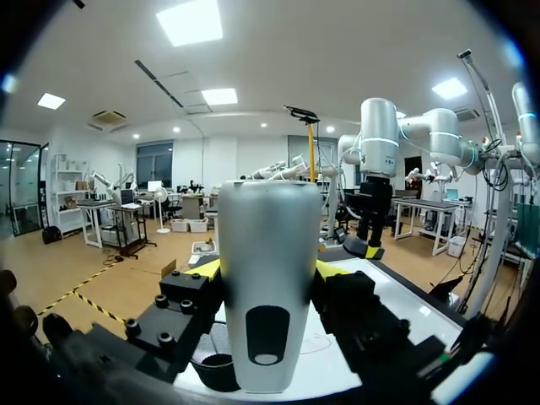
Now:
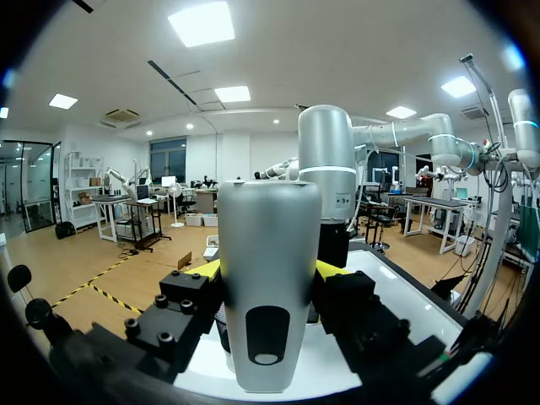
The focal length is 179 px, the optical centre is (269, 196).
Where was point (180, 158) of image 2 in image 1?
[166, 162]
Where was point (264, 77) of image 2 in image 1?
[252, 78]
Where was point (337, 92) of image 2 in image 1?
[325, 95]
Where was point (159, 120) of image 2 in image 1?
[145, 123]
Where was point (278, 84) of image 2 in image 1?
[266, 87]
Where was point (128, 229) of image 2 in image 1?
[113, 235]
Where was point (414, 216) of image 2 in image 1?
[404, 218]
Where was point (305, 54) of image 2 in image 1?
[294, 55]
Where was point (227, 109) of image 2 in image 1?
[214, 112]
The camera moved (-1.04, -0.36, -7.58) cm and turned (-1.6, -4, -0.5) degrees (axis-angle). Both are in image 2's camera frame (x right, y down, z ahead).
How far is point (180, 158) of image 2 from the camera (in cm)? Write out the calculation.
Match in image 1: (166, 162)
Lens distortion: too large to triangulate
Depth ≈ 509.5 cm
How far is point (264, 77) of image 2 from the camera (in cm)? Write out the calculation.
Match in image 1: (252, 78)
Lens distortion: too large to triangulate
Depth ≈ 231.7 cm
